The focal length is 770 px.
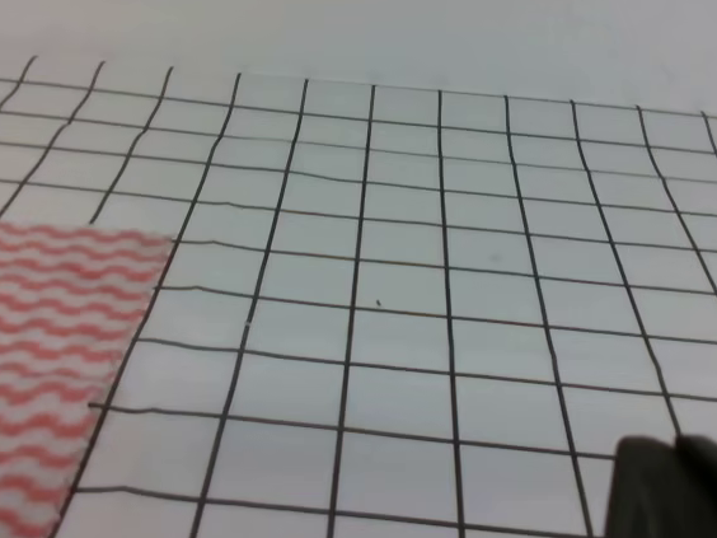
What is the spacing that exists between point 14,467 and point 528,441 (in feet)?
0.66

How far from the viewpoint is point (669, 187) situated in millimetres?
494

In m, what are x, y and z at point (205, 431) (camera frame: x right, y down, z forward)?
(-0.061, 0.065, 0.309)

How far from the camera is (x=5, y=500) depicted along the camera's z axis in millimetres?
274

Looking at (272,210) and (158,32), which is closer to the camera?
(272,210)

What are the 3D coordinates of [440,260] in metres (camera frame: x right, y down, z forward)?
(0.044, -0.005, 0.417)

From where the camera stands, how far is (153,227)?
0.42m

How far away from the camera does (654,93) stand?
1.836ft

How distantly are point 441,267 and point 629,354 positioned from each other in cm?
10.3

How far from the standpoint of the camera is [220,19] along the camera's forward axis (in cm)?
54.4

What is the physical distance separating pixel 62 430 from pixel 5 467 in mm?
24

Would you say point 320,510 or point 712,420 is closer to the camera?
point 320,510

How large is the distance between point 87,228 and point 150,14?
20.7cm

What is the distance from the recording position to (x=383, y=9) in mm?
536

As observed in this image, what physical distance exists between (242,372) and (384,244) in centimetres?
12.3

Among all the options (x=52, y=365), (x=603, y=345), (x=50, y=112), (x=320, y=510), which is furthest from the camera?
(x=50, y=112)

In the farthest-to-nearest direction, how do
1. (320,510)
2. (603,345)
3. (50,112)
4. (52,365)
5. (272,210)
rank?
1. (50,112)
2. (272,210)
3. (603,345)
4. (52,365)
5. (320,510)

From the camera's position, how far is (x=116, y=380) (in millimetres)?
325

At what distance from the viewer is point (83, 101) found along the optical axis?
0.52 metres

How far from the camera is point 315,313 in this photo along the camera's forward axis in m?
0.37

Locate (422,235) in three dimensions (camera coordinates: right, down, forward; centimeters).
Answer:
(3.6, -1.8, 43.3)

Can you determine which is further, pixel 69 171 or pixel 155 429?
pixel 69 171

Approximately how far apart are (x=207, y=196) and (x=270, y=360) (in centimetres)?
13.9
